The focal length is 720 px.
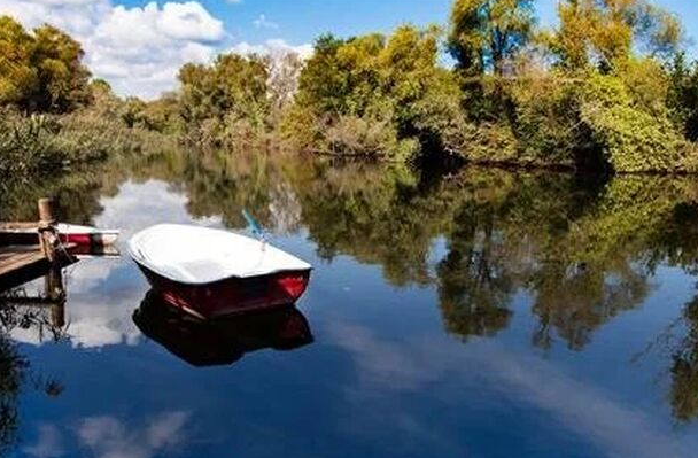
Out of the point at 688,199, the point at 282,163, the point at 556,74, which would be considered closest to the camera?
the point at 688,199

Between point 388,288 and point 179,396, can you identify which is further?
point 388,288

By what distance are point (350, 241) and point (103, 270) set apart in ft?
18.0

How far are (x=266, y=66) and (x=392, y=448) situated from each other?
70.5 m

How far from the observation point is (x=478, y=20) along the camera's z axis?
131ft

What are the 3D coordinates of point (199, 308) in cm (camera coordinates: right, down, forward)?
(-196, 103, 946)

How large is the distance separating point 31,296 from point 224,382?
17.1 feet

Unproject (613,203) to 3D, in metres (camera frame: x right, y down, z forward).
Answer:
(8.30, -0.79, 22.56)

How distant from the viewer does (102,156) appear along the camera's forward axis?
46.0m

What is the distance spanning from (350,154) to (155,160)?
1305 centimetres

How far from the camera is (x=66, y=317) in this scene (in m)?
10.5

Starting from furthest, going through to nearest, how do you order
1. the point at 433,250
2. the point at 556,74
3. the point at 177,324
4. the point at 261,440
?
the point at 556,74
the point at 433,250
the point at 177,324
the point at 261,440

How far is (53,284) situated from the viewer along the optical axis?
484 inches

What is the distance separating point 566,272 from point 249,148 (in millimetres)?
52982

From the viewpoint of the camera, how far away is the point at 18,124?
27355 mm

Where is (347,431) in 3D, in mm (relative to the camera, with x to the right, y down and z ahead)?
(-16, 1847, 6609)

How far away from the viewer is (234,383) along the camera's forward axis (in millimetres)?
7824

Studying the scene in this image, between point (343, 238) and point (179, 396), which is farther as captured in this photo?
point (343, 238)

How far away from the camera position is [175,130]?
79644 mm

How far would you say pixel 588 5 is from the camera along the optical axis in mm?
36714

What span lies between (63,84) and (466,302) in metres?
49.4

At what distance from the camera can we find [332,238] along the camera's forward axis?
16959 mm

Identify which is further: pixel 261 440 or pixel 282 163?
pixel 282 163
